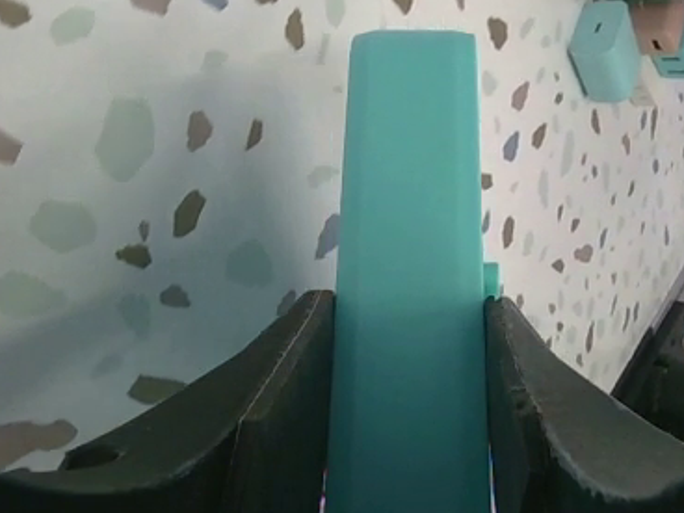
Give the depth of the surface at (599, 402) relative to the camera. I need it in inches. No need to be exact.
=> roughly 3 inches
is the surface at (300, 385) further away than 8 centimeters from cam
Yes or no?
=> yes
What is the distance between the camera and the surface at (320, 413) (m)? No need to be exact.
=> roughly 0.13 meters
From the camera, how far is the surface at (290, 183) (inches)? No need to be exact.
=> roughly 9 inches
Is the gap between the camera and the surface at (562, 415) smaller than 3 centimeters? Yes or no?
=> no
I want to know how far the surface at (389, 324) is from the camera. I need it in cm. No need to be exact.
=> roughly 14 centimeters
